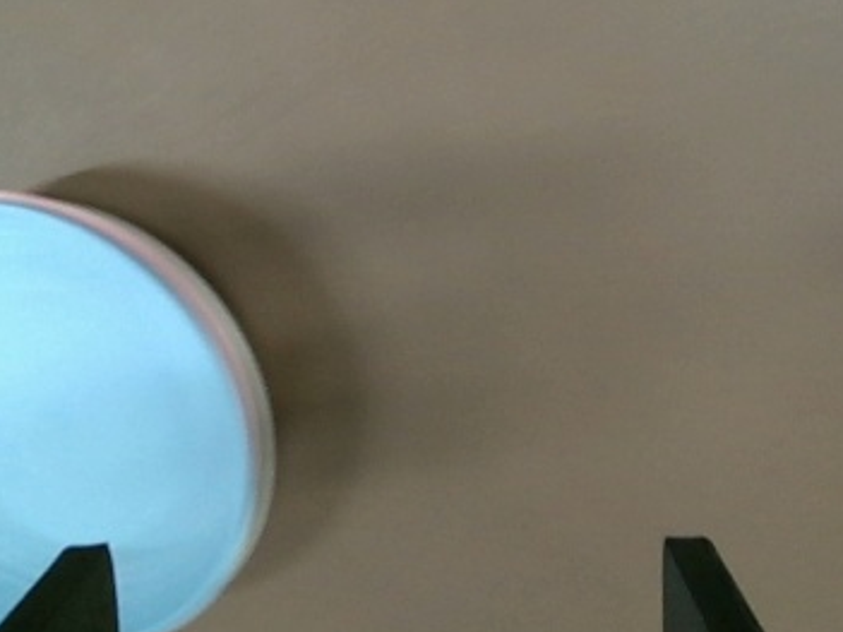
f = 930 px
Prompt: How far sideways must you move the gripper to be aligned with the blue plate at (27, 409)? Reply in plain English.
Response: With respect to the gripper tips, the lateral displacement of the blue plate at (27, 409) is 17 cm to the left.

Prompt: how much further forward from fingertips to the blue plate at (27, 409)
Reply in plain English.
Response: The forward distance from the fingertips along the gripper's pointing direction to the blue plate at (27, 409) is 23 cm.

